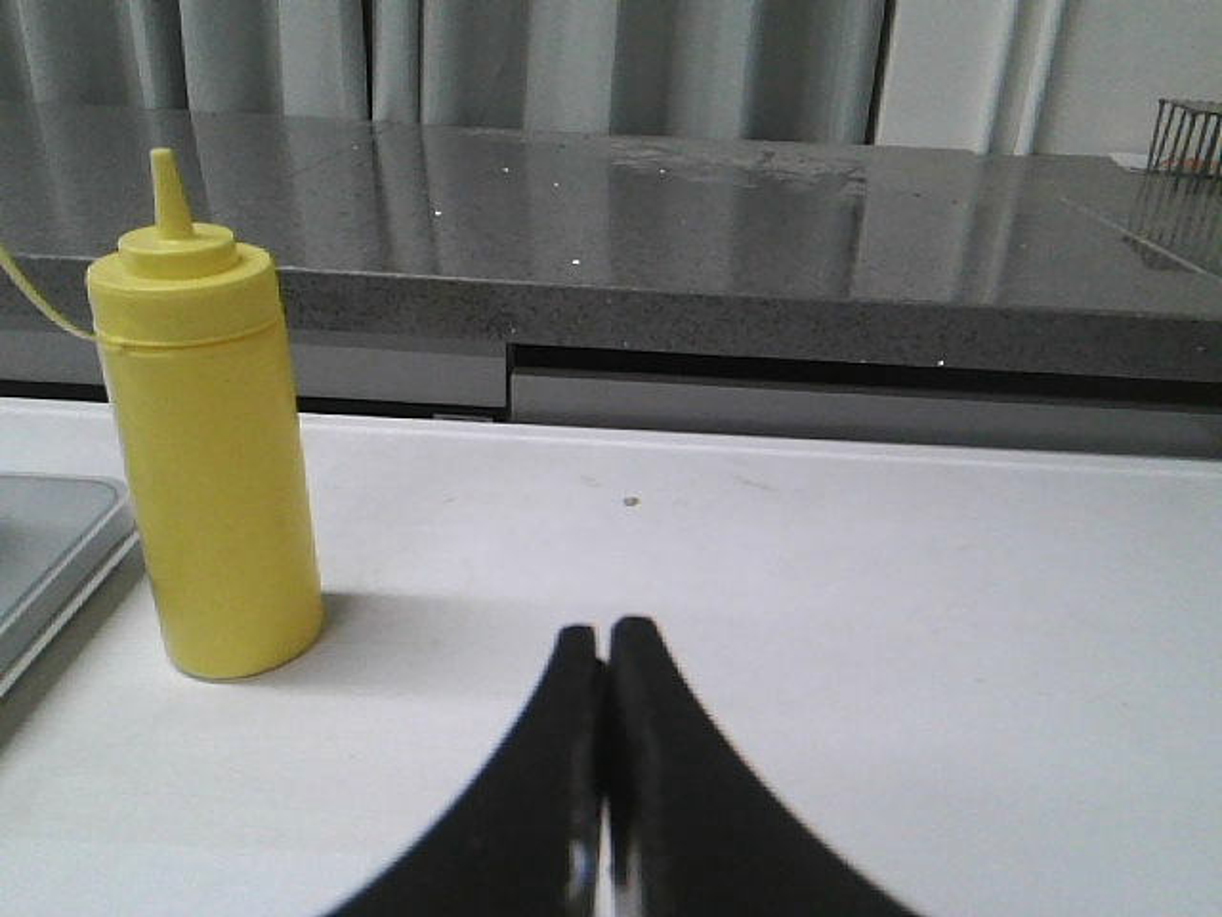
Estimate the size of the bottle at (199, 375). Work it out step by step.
Physical size ≈ 19.3 cm
Edge pixels: (156, 149), (256, 671)
Size in pixels = √((256 - 156)² + (671 - 149)²) = 531 px
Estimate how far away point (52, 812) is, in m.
0.310
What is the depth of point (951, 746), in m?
0.354
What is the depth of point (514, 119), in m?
1.147
